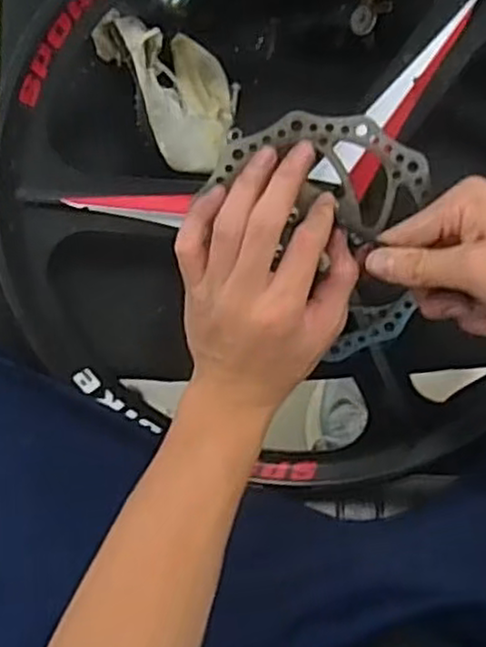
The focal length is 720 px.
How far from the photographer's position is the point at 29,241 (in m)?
0.49

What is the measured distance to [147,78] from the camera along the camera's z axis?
44.6cm

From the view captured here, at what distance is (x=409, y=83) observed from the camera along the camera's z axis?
431 mm

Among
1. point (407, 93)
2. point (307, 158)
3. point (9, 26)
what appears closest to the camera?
point (307, 158)

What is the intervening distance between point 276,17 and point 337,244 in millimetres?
241

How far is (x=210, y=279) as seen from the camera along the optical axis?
393 millimetres

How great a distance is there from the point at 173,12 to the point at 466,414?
36.1 centimetres

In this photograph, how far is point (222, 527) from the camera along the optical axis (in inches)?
15.14

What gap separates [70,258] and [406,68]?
0.26 metres

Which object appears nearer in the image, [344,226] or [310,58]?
[344,226]

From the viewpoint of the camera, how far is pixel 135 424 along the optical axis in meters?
0.53

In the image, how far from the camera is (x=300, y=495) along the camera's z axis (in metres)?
0.56

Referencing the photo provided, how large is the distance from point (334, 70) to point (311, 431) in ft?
1.60

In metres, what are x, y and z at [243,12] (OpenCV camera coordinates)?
(0.001, -0.242, 0.541)

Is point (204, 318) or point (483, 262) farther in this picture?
point (204, 318)

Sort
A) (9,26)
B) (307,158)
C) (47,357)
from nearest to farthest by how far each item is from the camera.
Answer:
(307,158)
(47,357)
(9,26)

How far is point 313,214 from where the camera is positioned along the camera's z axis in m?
0.40

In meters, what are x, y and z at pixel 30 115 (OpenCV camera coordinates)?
(-0.133, -0.131, 0.444)

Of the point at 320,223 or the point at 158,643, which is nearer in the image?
the point at 158,643

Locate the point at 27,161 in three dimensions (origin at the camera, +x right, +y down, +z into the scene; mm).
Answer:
(-138, -104, 456)

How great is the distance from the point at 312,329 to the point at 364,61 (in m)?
0.25

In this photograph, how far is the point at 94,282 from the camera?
1.694ft

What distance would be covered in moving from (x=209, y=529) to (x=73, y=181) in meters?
0.24
